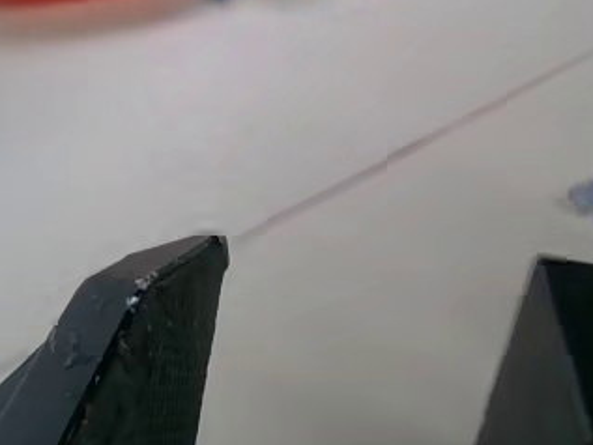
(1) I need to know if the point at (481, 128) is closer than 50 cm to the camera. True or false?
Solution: True.
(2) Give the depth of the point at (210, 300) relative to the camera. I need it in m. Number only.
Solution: 0.097
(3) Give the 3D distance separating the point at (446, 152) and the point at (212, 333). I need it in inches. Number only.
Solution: 8.6
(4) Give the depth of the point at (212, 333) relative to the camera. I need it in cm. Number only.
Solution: 9.9
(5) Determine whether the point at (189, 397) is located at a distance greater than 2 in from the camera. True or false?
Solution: True.
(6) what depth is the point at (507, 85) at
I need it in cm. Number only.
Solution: 36.6
